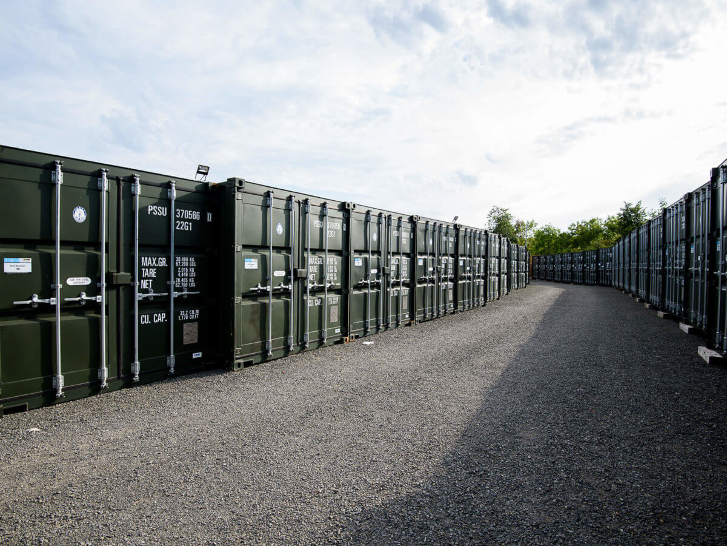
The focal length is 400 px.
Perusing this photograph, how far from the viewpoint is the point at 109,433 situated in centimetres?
452

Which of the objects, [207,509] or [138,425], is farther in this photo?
[138,425]

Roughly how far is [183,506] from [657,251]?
16763mm

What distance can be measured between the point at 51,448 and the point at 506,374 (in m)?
6.25

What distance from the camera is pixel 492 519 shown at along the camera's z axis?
9.85ft

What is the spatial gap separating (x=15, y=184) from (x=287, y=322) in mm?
4694

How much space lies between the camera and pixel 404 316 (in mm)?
12180

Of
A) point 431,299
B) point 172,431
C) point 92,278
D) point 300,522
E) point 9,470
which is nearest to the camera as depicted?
point 300,522

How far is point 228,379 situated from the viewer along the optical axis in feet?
21.9

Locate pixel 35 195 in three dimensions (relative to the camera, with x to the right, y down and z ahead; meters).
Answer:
(-4.21, -0.99, 5.14)

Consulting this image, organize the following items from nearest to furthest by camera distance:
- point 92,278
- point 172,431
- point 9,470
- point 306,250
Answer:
1. point 9,470
2. point 172,431
3. point 92,278
4. point 306,250

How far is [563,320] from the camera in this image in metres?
12.9

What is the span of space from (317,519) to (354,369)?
166 inches

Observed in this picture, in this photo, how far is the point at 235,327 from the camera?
281 inches

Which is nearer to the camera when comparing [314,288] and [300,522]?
[300,522]

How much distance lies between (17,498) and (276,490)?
81.7 inches

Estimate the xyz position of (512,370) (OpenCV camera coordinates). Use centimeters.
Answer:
(259, 171, 699)

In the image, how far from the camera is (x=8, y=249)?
16.3ft

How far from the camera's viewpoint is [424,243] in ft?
43.3

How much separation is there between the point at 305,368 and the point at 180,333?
222 centimetres

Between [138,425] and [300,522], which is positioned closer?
[300,522]

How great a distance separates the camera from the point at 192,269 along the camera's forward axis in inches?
275

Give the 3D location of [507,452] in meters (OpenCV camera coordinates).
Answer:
(1.44, 1.80, 4.02)
